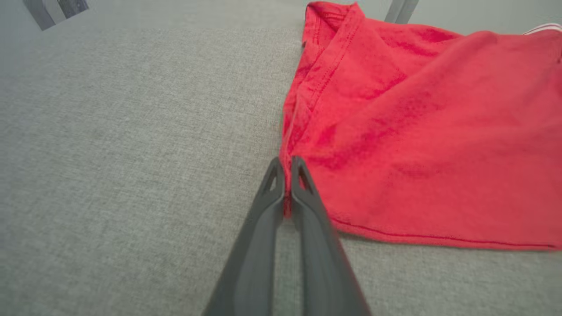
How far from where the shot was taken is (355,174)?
0.127 metres

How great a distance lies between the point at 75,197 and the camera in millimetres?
108

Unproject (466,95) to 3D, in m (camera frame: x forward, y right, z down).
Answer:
(0.178, 0.157, -0.044)

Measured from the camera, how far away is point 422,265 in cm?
10.7

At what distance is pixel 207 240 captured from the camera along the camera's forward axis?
0.341 ft

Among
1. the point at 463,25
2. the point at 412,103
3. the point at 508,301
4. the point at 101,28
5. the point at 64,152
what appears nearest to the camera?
the point at 508,301

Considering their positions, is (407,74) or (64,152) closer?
(64,152)

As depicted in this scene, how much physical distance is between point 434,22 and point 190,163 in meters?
0.762

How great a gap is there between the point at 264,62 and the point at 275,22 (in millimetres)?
95

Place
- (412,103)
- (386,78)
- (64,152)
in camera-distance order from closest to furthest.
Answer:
(64,152), (412,103), (386,78)

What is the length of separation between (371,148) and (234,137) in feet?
0.293

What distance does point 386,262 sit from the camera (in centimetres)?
10.6

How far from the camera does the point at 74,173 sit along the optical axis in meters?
0.115

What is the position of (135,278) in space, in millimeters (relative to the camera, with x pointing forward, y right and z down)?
(93, -67, 59)

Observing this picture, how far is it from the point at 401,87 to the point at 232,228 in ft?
0.518

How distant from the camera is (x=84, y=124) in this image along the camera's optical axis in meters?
0.135

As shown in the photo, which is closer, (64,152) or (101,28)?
(64,152)

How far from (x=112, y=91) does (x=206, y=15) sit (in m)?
0.155

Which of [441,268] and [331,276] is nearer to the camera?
[331,276]

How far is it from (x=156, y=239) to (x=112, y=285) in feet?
0.083

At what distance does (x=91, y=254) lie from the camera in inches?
3.76

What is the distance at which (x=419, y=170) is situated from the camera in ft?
0.433

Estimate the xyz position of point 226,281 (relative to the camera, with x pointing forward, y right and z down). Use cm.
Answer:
(5.3, -1.4, 3.4)
